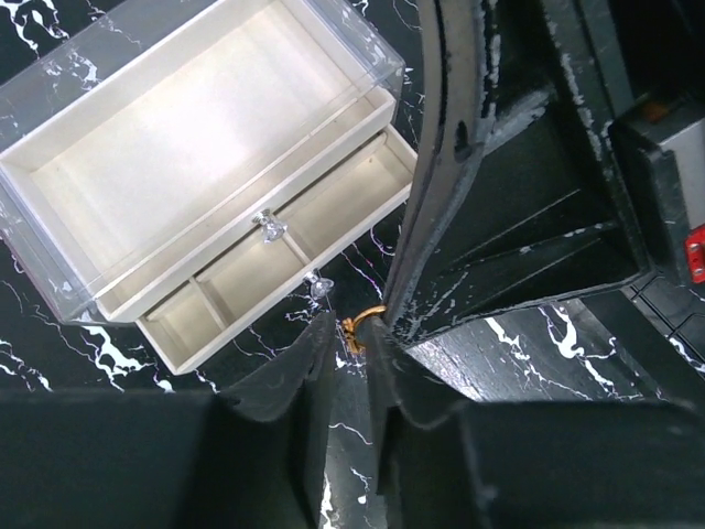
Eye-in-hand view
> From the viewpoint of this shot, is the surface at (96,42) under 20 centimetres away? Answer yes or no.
No
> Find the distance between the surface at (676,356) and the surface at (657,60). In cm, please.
Roughly 30.8 centimetres
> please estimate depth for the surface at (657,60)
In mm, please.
Roughly 85 millimetres
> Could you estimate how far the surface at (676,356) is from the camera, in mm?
Roughly 313 millimetres
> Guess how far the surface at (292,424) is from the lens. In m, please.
Roughly 0.063 metres
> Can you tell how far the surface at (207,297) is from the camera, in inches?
Roughly 12.0 inches
